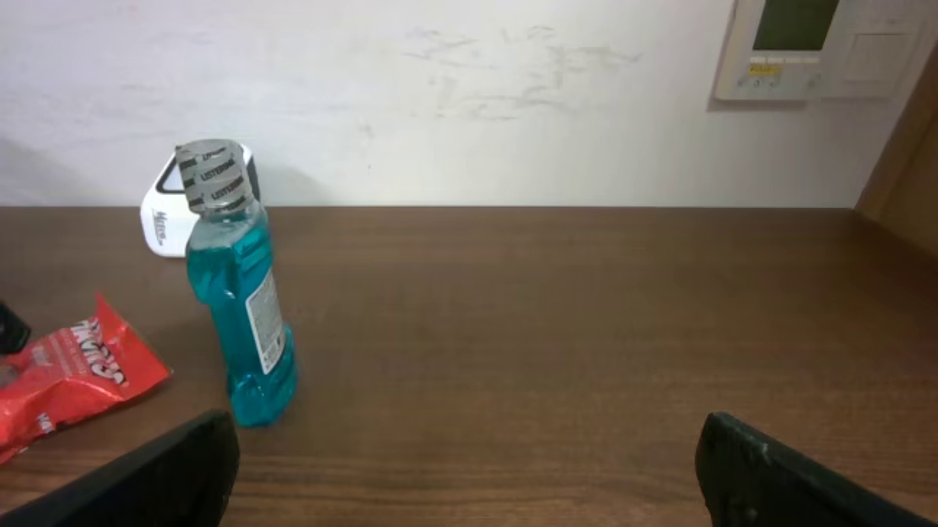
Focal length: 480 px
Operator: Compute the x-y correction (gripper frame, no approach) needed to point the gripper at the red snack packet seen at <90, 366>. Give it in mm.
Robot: 248 mm to the left, 121 mm down.
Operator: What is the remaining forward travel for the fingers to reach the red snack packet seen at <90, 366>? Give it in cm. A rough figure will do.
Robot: Roughly 18 cm.
